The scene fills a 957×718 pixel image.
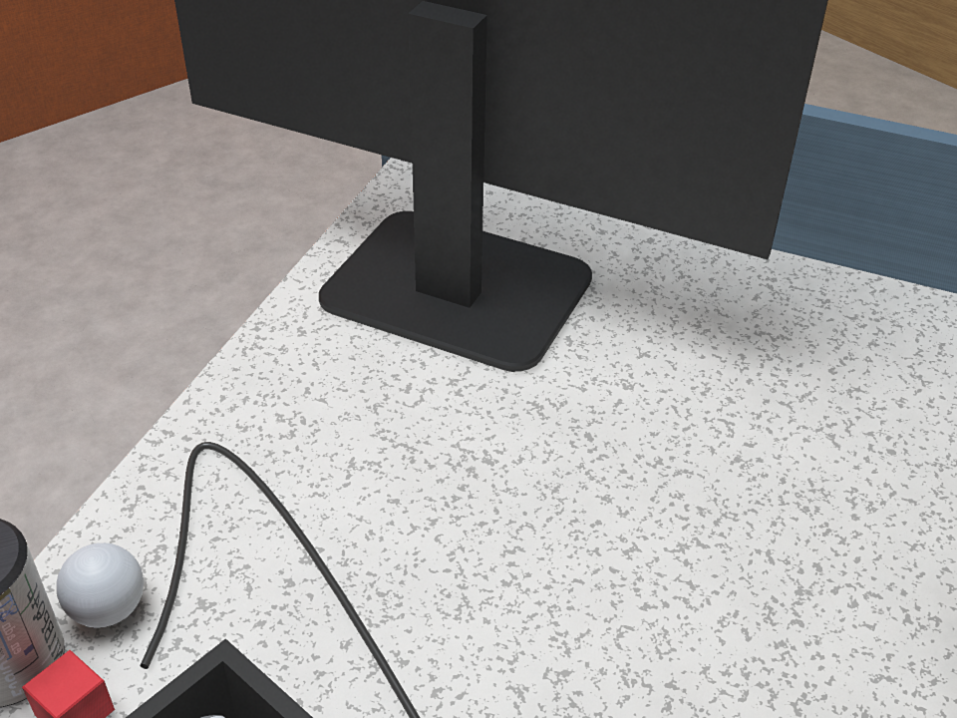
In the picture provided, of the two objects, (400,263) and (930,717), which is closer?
(930,717)

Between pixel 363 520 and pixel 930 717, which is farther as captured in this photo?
pixel 363 520

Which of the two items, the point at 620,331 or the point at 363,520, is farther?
the point at 620,331

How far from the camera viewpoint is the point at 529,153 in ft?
3.081

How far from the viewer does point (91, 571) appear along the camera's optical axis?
29.86 inches

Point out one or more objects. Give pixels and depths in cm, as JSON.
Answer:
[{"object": "cube", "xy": [69, 691], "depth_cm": 71.4}, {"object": "monitor", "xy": [523, 122], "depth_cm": 92.3}]

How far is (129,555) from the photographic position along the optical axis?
0.782 meters

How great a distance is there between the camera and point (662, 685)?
0.764m

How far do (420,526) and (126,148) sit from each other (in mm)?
2269

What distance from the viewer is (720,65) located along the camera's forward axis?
2.692ft

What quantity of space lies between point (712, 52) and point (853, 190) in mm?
306

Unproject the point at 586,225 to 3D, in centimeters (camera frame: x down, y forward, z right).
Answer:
(-13.4, 115.4, 10.9)

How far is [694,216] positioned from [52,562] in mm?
550

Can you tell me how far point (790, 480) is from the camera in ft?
2.960

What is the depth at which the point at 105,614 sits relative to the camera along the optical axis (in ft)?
2.500

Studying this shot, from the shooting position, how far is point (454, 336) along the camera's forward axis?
101.0 centimetres

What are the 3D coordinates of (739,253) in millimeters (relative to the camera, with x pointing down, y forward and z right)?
(-103, 1123, 255)
